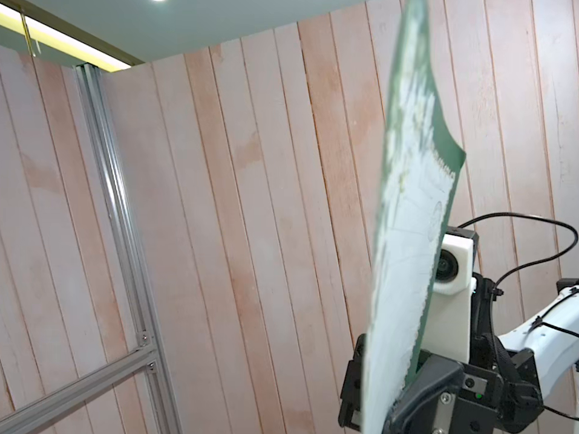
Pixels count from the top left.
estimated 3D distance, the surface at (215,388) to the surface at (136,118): 55 centimeters
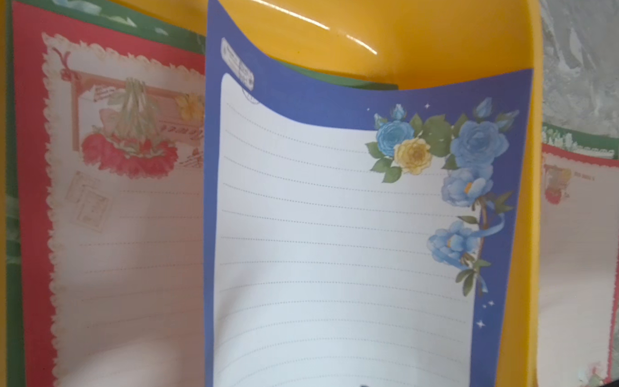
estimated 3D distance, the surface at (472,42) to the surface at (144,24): 14 centimeters
